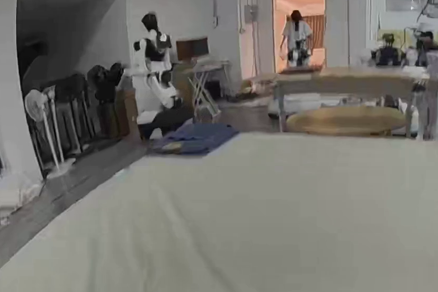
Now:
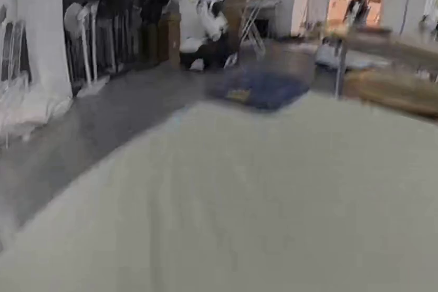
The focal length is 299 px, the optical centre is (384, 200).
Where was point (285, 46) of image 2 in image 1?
[239, 104]
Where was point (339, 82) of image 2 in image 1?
[282, 124]
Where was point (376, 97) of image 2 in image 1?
[317, 132]
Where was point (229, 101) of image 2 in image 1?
[165, 153]
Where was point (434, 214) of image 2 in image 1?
[344, 210]
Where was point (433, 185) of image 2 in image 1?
[347, 187]
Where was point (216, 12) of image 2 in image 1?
[166, 82]
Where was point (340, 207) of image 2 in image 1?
[251, 219]
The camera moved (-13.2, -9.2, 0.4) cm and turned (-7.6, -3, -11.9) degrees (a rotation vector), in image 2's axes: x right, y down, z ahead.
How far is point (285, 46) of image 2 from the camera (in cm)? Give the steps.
Match in image 1: (239, 104)
Lens distortion: too large to triangulate
Estimated depth ≈ 436.6 cm
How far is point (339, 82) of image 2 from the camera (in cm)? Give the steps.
Match in image 1: (282, 124)
Lens distortion: too large to triangulate
Estimated depth ≈ 165.5 cm
